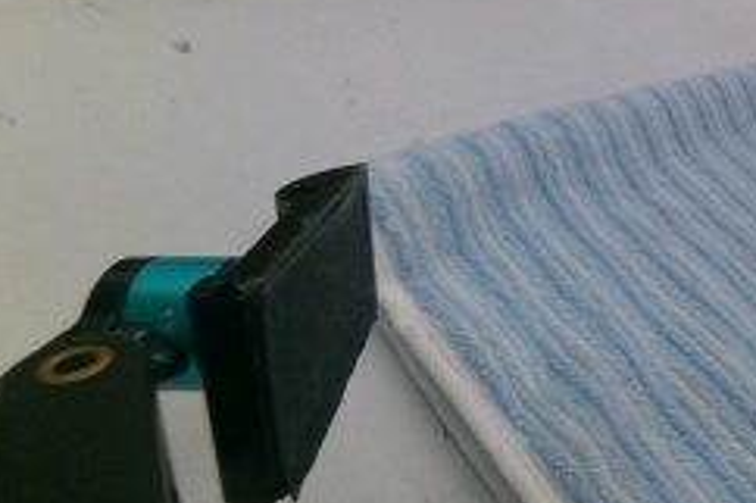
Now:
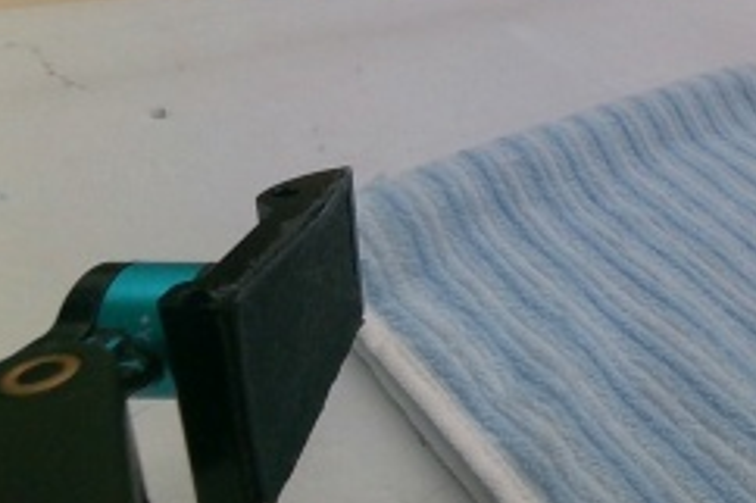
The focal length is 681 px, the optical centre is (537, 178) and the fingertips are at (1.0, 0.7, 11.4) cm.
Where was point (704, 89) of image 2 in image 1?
[751, 79]
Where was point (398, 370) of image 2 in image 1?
[426, 355]
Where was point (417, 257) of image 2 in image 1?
[451, 233]
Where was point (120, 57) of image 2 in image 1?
out of view
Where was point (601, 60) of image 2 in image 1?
[643, 37]
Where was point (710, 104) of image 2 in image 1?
out of view
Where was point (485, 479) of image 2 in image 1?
[514, 484]
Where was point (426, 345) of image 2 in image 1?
[457, 330]
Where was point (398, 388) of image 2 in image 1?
[424, 375]
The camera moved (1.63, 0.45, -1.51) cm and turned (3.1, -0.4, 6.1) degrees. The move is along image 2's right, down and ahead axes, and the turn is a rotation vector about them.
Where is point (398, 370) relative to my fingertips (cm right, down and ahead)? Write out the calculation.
Match in image 1: (426, 355)
Lens distortion: small
With the camera's turn undone = (426, 355) rotated by (-3.1, 0.4, -6.1) degrees = (451, 405)
Shift in x = 451 - 398 = 53 px
Pixels from centre = 451 - 537 = -86 px
Depth = (focal length * move right - pixels from centre * move ahead) / shift = (681 * 1.63 - (-86) * (-1.51)) / 53 = (1110.03 - 129.86) / 53 = 980.17 / 53 = 18.5 cm
Right of the camera = (x - centre x) * depth / focal length = (398 - 537) * 18.5 / 681 = -3.8 cm
Down from the camera = (y - centre y) * depth / focal length = (370 - 178) * 18.5 / 681 = 5.2 cm
From the fingertips = (right, down, depth) - fingertips = (-3.8, 5.2, 18.5) - (1.0, 0.7, 11.4) = (-4.8, 4.5, 7.1) cm
Would the fingertips close on that exact spot? no
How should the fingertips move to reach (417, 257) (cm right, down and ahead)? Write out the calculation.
Match in image 1: (451, 233)
Lens distortion: small
With the camera's turn undone = (451, 233) rotated by (-3.1, 0.4, -6.1) degrees = (464, 279)
Shift in x = 464 - 417 = 47 px
Pixels from centre = 464 - 537 = -73 px
Depth = (focal length * move right - pixels from centre * move ahead) / shift = (681 * 1.63 - (-73) * (-1.51)) / 47 = (1110.03 - 110.23) / 47 = 999.8 / 47 = 21.3 cm
Right of the camera = (x - centre x) * depth / focal length = (417 - 537) * 21.3 / 681 = -3.8 cm
Down from the camera = (y - centre y) * depth / focal length = (257 - 178) * 21.3 / 681 = 2.5 cm
From the fingertips = (right, down, depth) - fingertips = (-3.8, 2.5, 21.3) - (1.0, 0.7, 11.4) = (-4.8, 1.8, 9.9) cm
Would the fingertips close on that exact spot? no
